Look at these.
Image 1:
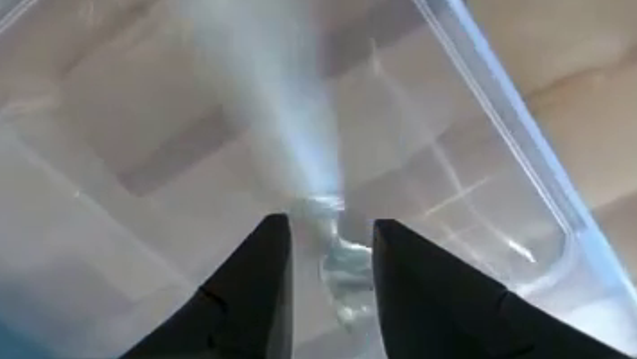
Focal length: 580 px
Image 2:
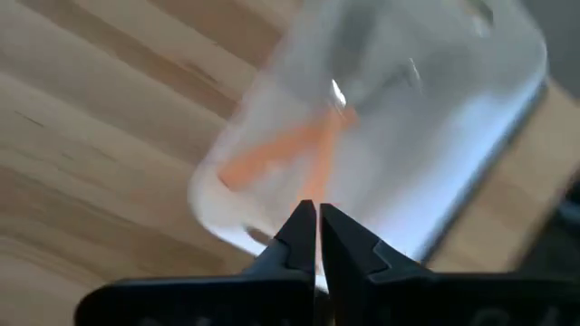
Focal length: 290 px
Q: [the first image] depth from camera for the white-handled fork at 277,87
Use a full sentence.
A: The white-handled fork at 277,87 lies at roughly 5.9 inches from the camera.
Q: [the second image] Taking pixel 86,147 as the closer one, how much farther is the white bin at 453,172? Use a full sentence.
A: The white bin at 453,172 is more remote from the camera than pixel 86,147 by 2.5 inches.
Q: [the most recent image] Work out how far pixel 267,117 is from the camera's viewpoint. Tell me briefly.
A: The camera is separated from pixel 267,117 by 8.8 inches.
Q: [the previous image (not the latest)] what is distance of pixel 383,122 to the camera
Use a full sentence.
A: Seen from the camera, pixel 383,122 lies at a depth of 6.3 inches.
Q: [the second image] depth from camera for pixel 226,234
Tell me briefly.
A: The scene depth at pixel 226,234 is 9.4 inches.
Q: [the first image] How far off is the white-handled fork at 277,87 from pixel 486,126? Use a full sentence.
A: In the real scene, pixel 486,126 and the white-handled fork at 277,87 are separated by 2.3 inches, point to point.
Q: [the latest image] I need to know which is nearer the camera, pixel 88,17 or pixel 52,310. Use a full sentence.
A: When pixel 88,17 and pixel 52,310 are compared by distance to the camera, the closer is pixel 88,17.
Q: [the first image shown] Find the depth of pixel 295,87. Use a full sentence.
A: From where the picture was taken, pixel 295,87 is about 5.9 inches away.
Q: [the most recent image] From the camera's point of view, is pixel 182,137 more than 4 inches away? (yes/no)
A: yes
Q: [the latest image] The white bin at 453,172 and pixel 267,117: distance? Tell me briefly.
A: The white bin at 453,172 and pixel 267,117 are 6.9 inches apart.
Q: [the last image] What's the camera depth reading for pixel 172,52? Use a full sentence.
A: The estimated depth of pixel 172,52 from the camera is 8.0 inches.
